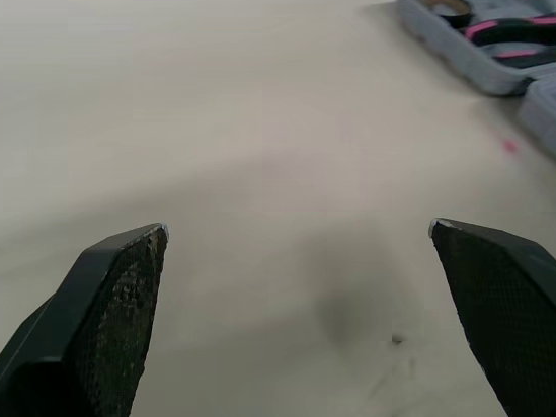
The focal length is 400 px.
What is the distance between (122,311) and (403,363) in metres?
0.098

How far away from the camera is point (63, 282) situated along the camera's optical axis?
0.215 ft

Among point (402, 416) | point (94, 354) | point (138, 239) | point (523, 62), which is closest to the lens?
point (94, 354)

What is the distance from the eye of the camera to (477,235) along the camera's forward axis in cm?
8.4

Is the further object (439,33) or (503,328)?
(439,33)

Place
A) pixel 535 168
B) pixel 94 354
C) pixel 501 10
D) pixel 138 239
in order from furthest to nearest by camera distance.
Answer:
pixel 501 10 → pixel 535 168 → pixel 138 239 → pixel 94 354

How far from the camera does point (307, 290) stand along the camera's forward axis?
0.142 meters

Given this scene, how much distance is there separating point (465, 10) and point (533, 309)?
26.4cm

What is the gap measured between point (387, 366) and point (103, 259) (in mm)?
99

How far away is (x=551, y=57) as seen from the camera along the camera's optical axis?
24.1cm

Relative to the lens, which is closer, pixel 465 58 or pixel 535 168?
pixel 535 168

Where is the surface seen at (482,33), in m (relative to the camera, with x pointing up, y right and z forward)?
(0.110, 0.129, 0.249)

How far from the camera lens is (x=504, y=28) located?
255 mm

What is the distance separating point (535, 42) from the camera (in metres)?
0.262

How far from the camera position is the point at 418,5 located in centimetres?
26.3

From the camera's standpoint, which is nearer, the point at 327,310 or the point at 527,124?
the point at 327,310

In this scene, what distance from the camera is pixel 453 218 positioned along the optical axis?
0.163m

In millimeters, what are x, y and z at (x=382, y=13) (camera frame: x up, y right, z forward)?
(138, 74, 278)

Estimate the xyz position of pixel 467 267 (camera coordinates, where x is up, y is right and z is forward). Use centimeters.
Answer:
(-1.3, 4.1, 8.9)

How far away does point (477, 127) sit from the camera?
0.210 m

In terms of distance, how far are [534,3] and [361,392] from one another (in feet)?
1.063

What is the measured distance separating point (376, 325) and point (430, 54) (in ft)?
0.626

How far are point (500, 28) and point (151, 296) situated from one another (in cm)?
27.3
